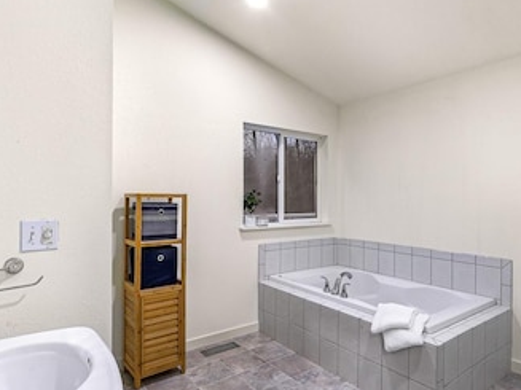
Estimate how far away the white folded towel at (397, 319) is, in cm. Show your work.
Endpoints: (374, 313), (417, 313)
True size: about 26.9 cm
Apparent size = 417 - 374 = 43 px
Focal length: about 360 px
Distance = focal length * true size / apparent size = 360 * 26.9 / 43 = 225.2 cm
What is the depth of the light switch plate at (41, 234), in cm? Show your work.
Endpoints: (19, 236), (59, 236)
True size: about 14.5 cm
Apparent size = 59 - 19 = 40 px
Distance = focal length * true size / apparent size = 360 * 14.5 / 40 = 130.5 cm
